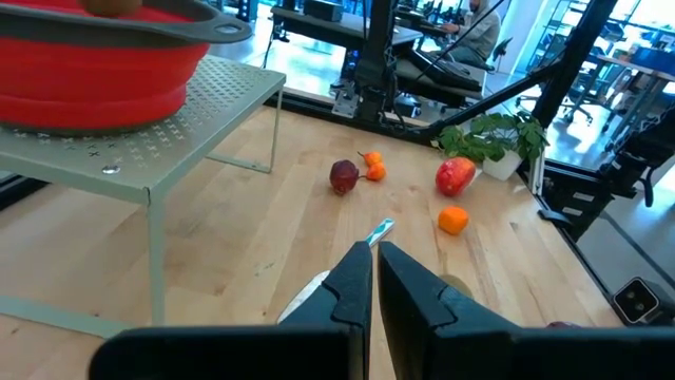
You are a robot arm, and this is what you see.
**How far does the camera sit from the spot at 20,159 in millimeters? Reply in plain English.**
The camera is 191 mm from the spot at 20,159.

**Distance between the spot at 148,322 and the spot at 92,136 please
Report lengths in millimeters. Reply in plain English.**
My estimate is 160 mm.

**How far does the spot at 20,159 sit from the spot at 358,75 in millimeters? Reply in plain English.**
Looks like 621 mm.

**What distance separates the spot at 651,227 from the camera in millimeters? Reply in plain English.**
About 2765 mm from the camera.

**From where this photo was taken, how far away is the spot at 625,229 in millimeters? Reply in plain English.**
Depth: 2658 mm.

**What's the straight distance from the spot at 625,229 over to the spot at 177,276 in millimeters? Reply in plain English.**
Approximately 3354 mm.

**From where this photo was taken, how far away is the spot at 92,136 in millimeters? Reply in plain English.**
Roughly 227 mm from the viewpoint.

